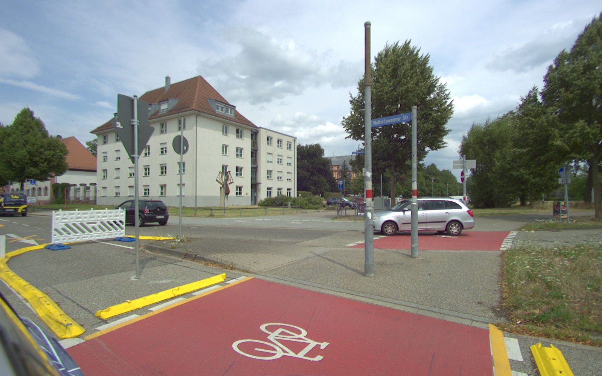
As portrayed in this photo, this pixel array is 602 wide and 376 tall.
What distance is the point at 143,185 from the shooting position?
43537mm

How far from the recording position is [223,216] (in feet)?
84.1

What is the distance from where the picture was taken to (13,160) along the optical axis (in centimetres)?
3279

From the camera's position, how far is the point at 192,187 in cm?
3804

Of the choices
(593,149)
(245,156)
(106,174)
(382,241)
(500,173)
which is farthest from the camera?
(106,174)

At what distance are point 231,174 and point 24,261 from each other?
3641 cm

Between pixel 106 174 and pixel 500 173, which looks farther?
pixel 106 174

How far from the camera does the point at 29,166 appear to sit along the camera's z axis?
33571mm

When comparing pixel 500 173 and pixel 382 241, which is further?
pixel 500 173

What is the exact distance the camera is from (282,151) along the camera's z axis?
54.4 m

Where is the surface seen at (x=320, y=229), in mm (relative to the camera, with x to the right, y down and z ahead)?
(1232, 2052, 15596)

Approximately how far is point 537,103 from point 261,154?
1427 inches

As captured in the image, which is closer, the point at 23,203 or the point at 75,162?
the point at 23,203

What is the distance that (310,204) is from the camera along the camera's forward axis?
40098mm

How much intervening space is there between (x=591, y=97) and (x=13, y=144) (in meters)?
48.4

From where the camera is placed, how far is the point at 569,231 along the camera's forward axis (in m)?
13.8

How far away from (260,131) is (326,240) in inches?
1596

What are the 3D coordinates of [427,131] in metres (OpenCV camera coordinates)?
(8.76, -3.63, 20.88)

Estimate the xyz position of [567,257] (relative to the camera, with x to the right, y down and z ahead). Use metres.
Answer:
(5.75, 1.45, 6.64)

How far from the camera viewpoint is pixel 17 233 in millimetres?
13866

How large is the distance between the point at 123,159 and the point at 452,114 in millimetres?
44621

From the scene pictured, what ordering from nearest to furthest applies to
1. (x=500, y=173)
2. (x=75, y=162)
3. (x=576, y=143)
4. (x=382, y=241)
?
1. (x=382, y=241)
2. (x=576, y=143)
3. (x=500, y=173)
4. (x=75, y=162)

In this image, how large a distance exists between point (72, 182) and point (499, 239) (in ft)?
242
